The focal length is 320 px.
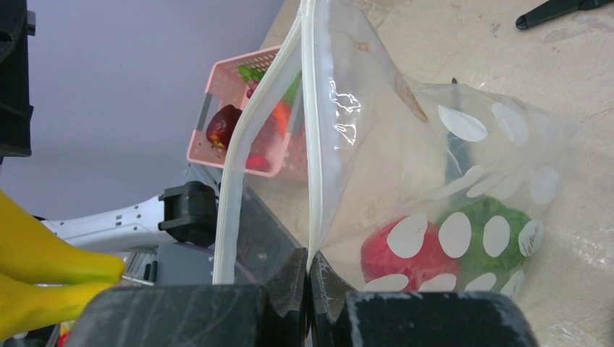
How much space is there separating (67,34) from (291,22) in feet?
1.308

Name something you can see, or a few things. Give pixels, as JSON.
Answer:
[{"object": "zip-top bag", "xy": [434, 144]}, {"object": "red round fruit", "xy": [380, 253]}, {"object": "green pepper", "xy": [499, 217]}]

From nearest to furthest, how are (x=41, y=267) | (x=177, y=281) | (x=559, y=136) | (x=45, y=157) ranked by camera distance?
(x=41, y=267) < (x=559, y=136) < (x=45, y=157) < (x=177, y=281)

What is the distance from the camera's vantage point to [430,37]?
1.372ft

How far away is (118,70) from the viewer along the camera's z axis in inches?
23.39

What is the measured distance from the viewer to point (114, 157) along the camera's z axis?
664mm

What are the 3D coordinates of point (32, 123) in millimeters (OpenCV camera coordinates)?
(-503, -96, 559)

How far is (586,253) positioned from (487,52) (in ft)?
0.768

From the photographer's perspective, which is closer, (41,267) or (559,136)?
(41,267)

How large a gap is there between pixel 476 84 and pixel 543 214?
16.3 centimetres

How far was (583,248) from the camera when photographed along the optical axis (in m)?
0.266

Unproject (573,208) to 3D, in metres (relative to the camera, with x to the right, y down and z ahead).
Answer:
(0.234, 0.028, 0.277)

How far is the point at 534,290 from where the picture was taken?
0.923ft

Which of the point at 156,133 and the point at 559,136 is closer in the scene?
the point at 559,136

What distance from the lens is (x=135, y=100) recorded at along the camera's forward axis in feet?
2.084

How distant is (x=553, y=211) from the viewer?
28.6cm

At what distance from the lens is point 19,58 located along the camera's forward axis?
0.596 ft

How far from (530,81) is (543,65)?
0.019 m
